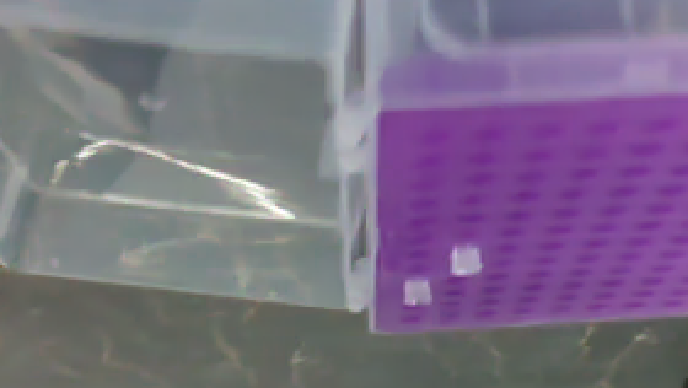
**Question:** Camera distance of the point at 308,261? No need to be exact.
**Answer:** Maybe 0.27 m.

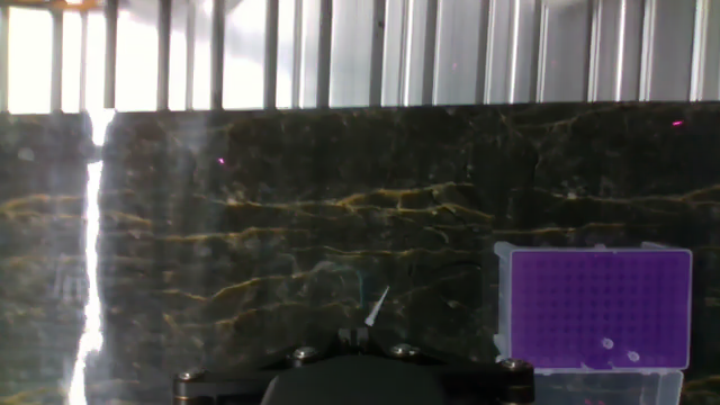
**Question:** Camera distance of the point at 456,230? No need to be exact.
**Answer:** Maybe 0.38 m.

